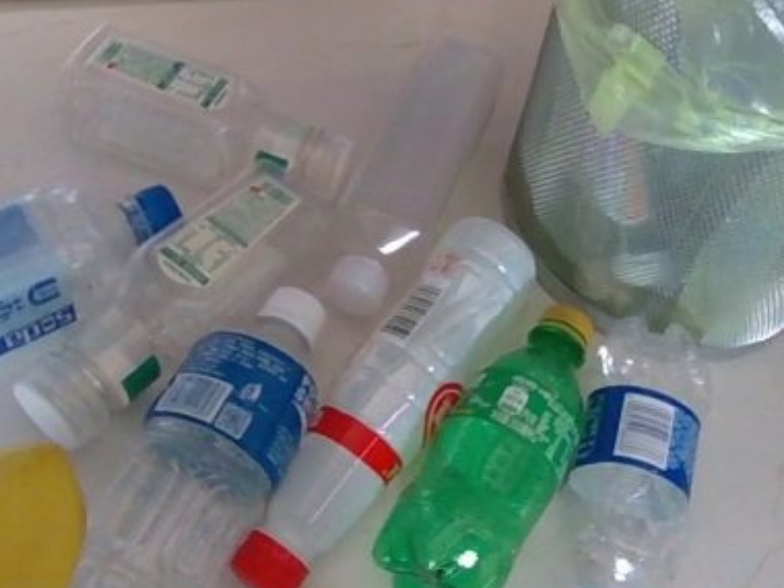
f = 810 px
[request] Measured horizontally, which side edge of the photo is a longer distance from the red cap at pixel (271,568): right or left?
[reply] Right.
[request] If the red cap at pixel (271,568) shifted slightly right in the frame, would the horizontal distance between the red cap at pixel (271,568) and the green bottle at pixel (494,481) shrink?
[reply] Yes.
